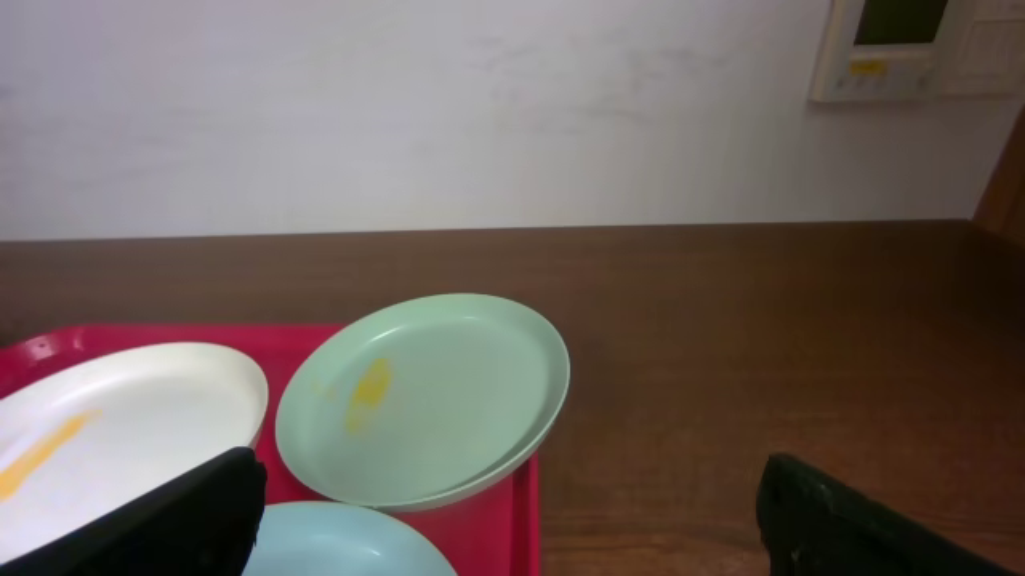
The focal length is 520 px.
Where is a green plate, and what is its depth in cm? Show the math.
Position in the image: (422, 400)
Opposite edges: (281, 451), (568, 355)
Size in pixels = sqrt((568 - 281)^2 + (451 - 355)^2) = 303 px
Actual size ≈ 18.4 cm
Depth = focal length * actual size / size in pixels = 520 * 18.4 / 303 = 31.6 cm
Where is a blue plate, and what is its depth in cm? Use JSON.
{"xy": [322, 538], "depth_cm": 25.8}
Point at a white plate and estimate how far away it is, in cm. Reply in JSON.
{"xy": [119, 423], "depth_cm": 34.4}
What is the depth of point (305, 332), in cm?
42.1
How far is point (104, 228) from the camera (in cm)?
62.8
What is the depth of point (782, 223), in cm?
63.0
